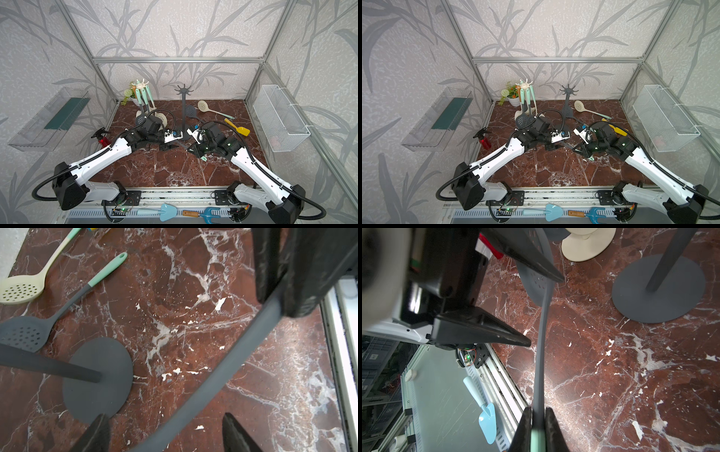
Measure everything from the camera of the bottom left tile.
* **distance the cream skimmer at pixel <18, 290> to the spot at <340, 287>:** 64.1 centimetres
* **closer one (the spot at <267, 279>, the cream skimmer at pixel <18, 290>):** the spot at <267, 279>
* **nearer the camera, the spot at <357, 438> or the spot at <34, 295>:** the spot at <357, 438>
